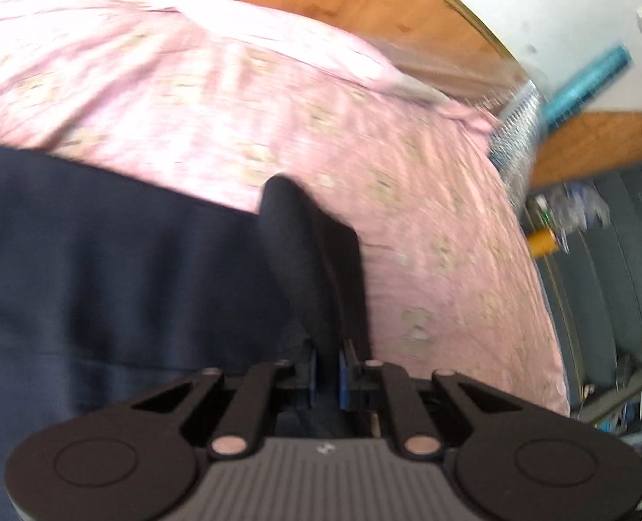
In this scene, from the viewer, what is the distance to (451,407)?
0.07 meters

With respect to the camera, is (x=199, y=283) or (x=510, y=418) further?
(x=199, y=283)

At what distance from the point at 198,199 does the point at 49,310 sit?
0.479 feet

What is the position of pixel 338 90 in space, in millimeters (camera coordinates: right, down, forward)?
(24, -252, 437)

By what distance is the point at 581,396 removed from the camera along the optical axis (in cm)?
107.6

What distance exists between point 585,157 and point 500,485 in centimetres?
166.4

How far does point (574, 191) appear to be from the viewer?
1230 mm

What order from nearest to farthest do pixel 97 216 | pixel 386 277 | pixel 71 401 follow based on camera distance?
1. pixel 71 401
2. pixel 97 216
3. pixel 386 277

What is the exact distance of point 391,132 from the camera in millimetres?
467

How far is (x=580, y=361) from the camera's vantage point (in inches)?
45.62

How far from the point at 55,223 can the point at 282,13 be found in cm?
41.4

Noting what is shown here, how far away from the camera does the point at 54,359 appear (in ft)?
0.47

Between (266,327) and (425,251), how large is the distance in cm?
23.4

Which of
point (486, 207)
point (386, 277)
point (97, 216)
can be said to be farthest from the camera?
point (486, 207)

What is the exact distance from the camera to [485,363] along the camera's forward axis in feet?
1.23

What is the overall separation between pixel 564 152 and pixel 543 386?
3.657ft

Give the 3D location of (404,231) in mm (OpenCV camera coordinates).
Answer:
(100, -35, 381)

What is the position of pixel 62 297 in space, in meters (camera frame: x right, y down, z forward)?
(-0.166, 0.021, 0.160)

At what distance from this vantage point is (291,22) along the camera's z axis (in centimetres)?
38.1

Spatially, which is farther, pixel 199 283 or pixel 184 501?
pixel 199 283

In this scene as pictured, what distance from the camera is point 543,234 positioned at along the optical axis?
1.22 m

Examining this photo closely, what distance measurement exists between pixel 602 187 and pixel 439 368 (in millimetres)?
1720

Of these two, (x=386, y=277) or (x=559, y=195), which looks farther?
(x=559, y=195)
